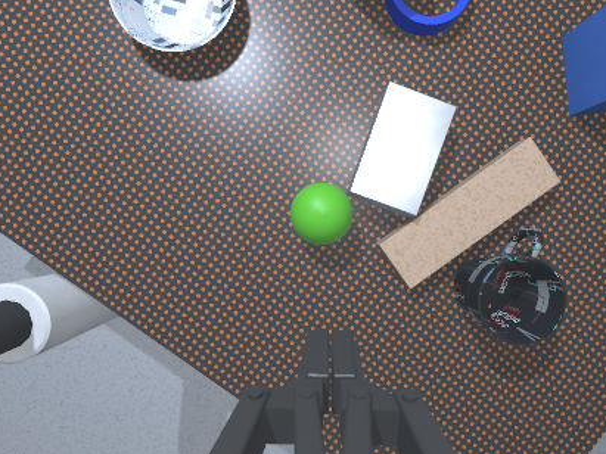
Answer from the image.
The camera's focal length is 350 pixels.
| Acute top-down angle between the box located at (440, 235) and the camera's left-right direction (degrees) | 36 |
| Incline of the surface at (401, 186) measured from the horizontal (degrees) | 0 |
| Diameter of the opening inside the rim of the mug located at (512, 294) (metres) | 0.082 |
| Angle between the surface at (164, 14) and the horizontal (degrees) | 0 |
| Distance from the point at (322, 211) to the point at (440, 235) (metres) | 0.139 |
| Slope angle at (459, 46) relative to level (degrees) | 0 |
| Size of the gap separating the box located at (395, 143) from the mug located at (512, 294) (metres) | 0.084 |
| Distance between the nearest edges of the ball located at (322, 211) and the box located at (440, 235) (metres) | 0.039 |
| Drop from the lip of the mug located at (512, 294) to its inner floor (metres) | 0.076 |
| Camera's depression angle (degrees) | 89 |
